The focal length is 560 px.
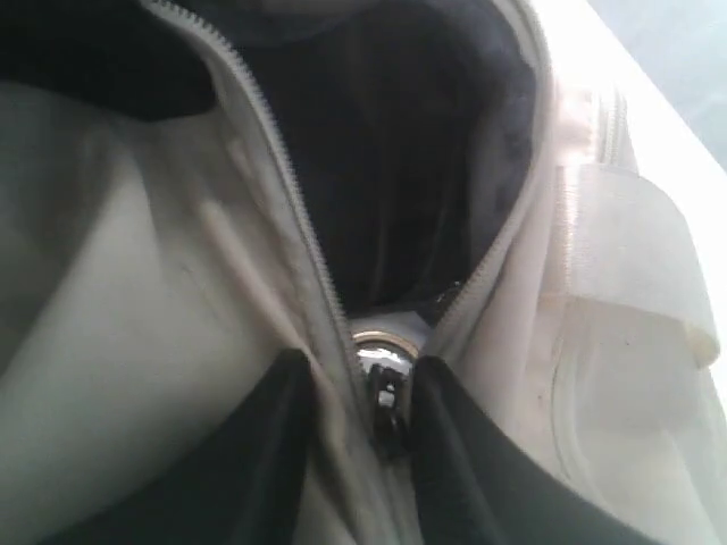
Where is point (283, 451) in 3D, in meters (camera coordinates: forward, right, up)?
(0.085, -0.012, -0.031)

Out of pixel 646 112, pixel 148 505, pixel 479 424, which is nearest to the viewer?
pixel 148 505

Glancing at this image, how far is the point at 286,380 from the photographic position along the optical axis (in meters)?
0.100

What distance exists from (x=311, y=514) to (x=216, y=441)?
4.1cm

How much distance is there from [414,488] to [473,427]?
3.1 cm

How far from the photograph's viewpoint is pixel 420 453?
4.05 inches

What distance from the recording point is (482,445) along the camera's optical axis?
0.083 metres

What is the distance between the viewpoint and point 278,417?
0.289 feet

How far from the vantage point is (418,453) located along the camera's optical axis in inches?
4.14

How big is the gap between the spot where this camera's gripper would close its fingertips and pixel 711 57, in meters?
0.428

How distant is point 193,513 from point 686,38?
0.483m

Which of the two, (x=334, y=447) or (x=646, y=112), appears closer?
(x=334, y=447)

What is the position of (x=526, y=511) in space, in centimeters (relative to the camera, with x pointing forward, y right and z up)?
(6.6, 1.9, -3.1)

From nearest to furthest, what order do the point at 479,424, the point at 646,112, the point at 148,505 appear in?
the point at 148,505 → the point at 479,424 → the point at 646,112

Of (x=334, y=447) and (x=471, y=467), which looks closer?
(x=471, y=467)

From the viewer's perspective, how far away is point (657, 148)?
365mm

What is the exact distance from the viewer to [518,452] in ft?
0.271

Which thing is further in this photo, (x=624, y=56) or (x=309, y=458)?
(x=624, y=56)

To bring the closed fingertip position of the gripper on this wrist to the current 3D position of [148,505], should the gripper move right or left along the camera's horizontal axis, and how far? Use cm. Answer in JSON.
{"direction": "left", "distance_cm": 2.4}

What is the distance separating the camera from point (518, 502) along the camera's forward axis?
0.069m

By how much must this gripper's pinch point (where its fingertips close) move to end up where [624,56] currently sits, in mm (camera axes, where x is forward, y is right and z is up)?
(306, 198, 176)

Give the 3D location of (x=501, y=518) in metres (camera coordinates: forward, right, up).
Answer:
(0.065, 0.016, -0.031)

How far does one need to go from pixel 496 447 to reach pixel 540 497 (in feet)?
0.042

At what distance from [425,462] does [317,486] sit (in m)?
0.026

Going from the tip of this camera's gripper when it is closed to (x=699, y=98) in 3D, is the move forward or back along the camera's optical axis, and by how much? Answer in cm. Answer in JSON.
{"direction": "forward", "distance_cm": 29.6}

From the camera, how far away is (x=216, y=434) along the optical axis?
8.3cm

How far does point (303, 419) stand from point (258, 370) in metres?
0.022
